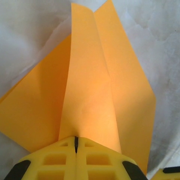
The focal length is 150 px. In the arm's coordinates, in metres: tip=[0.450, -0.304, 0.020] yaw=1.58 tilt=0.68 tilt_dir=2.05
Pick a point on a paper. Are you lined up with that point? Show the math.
Paper: at (85, 93)
Spot straight below the gripper: (74, 143)
Error right in the image ≈ 0.004 m
Error up in the image ≈ 0.033 m
Image right, in the arm's axes = (cos(yaw), sin(yaw)) = (cos(1.58), sin(1.58)) = (-0.009, 1.000)
Image up, in the arm's axes = (-sin(yaw), cos(yaw)) = (-1.000, -0.009)
Move = error right * image right + error up * image up = 0.004 * (-0.009, 1.000) + 0.033 * (-1.000, -0.009) = (-0.033, 0.004) m
Target = tip + move = (0.450, -0.304) + (-0.033, 0.004) = (0.417, -0.300) m
Length of the move = sqrt((-0.033)^2 + 0.004^2) = 0.033 m
Lined up (within 0.02 m)? 0.033 >= 0.02, so no
